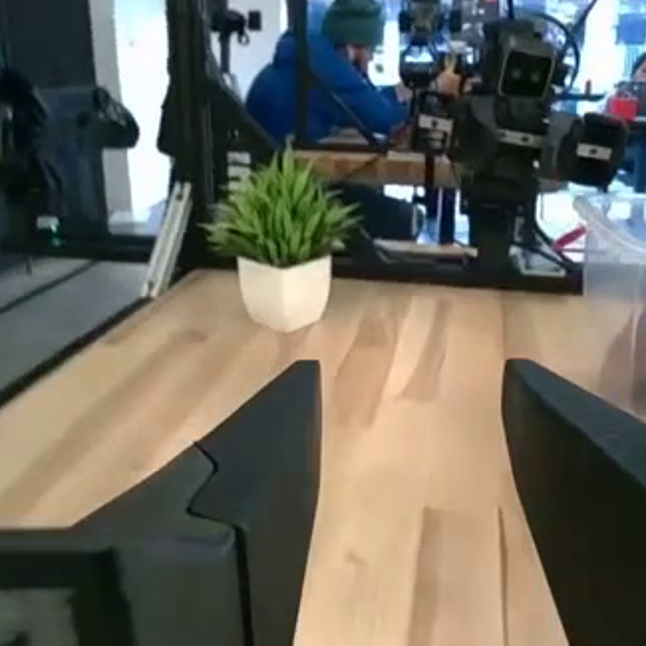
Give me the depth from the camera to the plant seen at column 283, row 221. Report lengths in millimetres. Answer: 596 mm
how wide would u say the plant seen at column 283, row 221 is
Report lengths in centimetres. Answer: 10.0 cm
